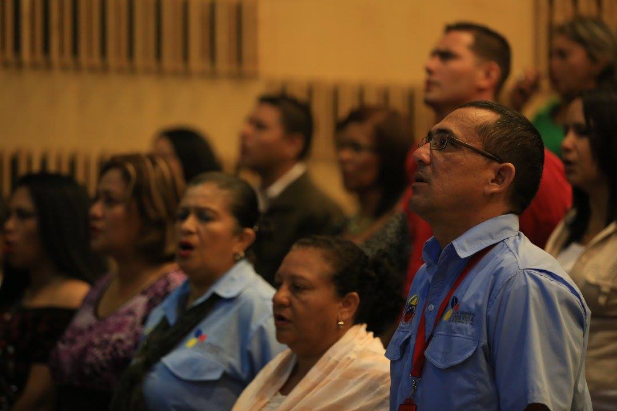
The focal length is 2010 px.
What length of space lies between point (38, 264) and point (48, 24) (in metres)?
5.39

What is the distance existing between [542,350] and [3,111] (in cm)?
1002

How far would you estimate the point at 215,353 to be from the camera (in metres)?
6.60

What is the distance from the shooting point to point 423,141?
15.9 ft

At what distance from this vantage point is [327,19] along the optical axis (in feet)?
47.5

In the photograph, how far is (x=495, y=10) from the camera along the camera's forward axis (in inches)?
576

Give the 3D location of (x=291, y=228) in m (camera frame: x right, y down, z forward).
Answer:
(-0.08, 0.11, 9.45)

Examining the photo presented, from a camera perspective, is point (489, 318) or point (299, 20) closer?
point (489, 318)

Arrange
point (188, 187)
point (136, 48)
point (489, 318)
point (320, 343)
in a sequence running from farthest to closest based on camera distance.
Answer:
point (136, 48) > point (188, 187) > point (320, 343) > point (489, 318)

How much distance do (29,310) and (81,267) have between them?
17.7 inches

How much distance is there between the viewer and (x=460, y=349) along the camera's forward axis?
4.26 metres

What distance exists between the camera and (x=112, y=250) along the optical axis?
8.07 metres

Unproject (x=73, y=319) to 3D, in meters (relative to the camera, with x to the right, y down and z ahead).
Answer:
(-0.95, 0.46, 8.06)

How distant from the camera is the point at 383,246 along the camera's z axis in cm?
707

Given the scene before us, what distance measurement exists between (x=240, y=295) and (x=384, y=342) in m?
0.55

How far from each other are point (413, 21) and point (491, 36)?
7.02 meters

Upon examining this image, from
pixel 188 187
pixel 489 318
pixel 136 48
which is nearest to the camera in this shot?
pixel 489 318

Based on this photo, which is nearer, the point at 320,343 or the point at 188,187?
the point at 320,343

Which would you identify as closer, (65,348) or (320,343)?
(320,343)

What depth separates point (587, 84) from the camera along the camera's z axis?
8758 mm

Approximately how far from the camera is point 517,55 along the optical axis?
48.1ft

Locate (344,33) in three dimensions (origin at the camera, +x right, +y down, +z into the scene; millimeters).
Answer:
(258, -1247, 14516)

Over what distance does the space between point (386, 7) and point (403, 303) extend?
841cm
